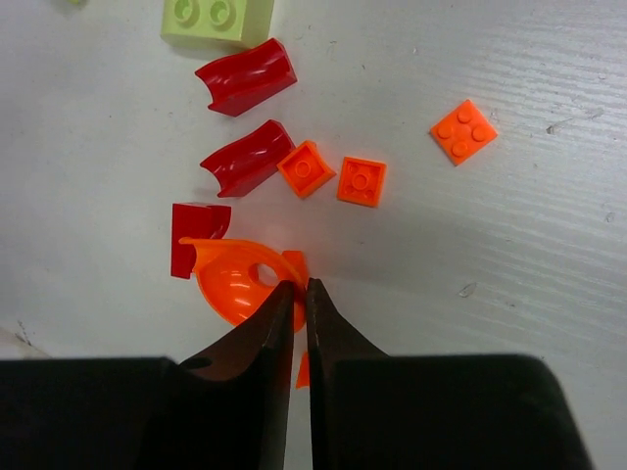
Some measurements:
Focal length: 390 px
[request] Does a rightward nudge carry the small red lego at <199, 220> toward the centre or away from the centre of the image? Format: JSON
[reply] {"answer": "toward the centre"}
[request] Scanning sideways across the image, starting from which edge, left or right, would the small red lego at <199, 220> turn up sooner? Format: JSON
[reply] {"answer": "left"}
